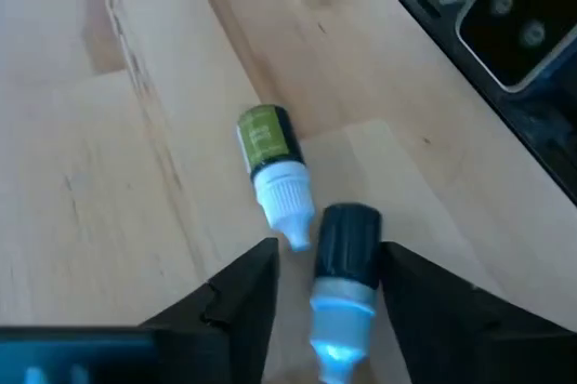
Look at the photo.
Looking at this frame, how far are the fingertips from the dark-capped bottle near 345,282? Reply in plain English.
Distance from the fingertips to the dark-capped bottle near 345,282: 1.5 centimeters.
